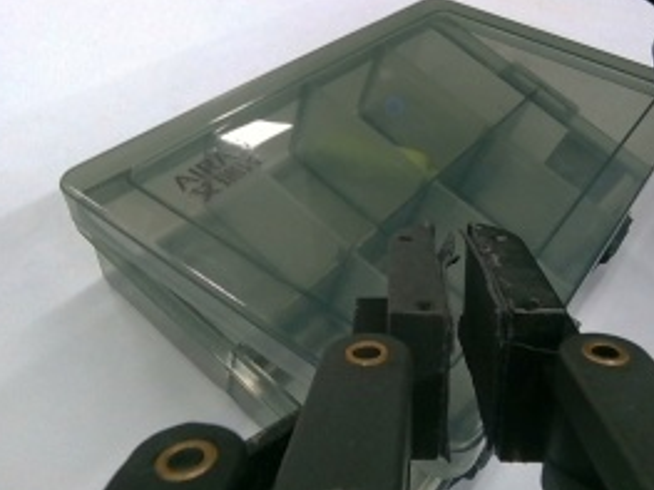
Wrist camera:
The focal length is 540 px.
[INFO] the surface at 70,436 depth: 167 mm.
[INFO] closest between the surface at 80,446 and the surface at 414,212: The surface at 80,446.
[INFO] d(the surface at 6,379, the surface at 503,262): 155 mm.
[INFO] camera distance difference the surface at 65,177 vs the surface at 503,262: 77 mm.
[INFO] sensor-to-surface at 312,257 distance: 175 mm.
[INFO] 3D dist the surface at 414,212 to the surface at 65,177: 115 mm.
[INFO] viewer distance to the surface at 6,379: 173 mm.
